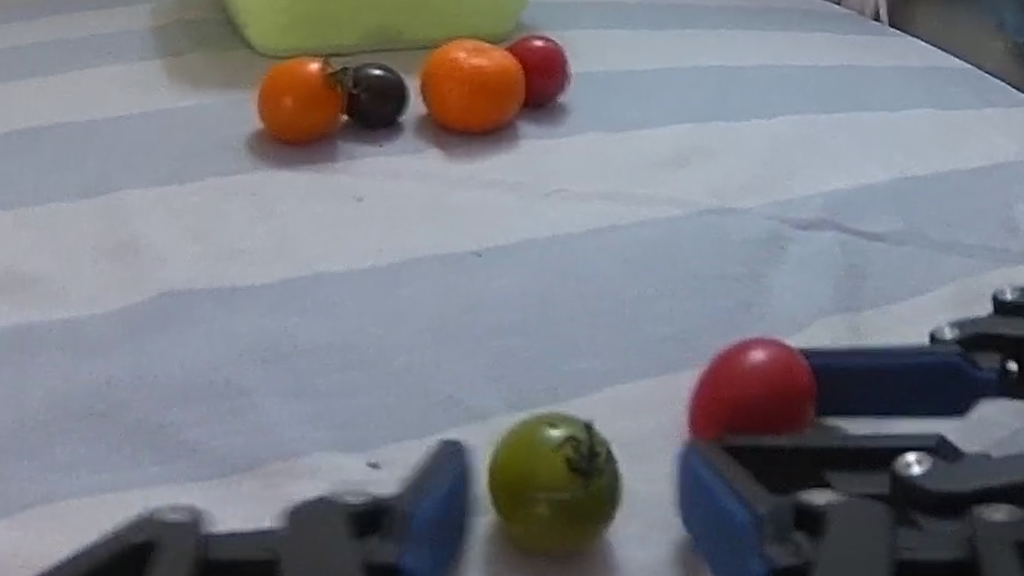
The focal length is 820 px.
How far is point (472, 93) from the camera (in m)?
0.288
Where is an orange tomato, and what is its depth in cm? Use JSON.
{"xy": [299, 98], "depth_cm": 25.9}
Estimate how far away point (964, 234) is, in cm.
31.0
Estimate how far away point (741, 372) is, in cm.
18.1
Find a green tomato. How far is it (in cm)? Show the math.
Pixel: (556, 483)
Edge pixels: (492, 505), (617, 464)
Apparent size = √((617 - 492)² + (505 - 464)²) = 132 px
Physical size ≈ 2.5 cm
Depth = focal length · physical size / apparent size = 820 · 2.5 / 132 = 15.5 cm
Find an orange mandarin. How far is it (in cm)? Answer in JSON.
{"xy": [472, 84], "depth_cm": 28.7}
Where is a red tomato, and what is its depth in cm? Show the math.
Pixel: (539, 71)
Edge pixels: (530, 35), (553, 103)
Apparent size = √((553 - 530)² + (103 - 35)²) = 72 px
Physical size ≈ 2.9 cm
Depth = focal length · physical size / apparent size = 820 · 2.9 / 72 = 33.0 cm
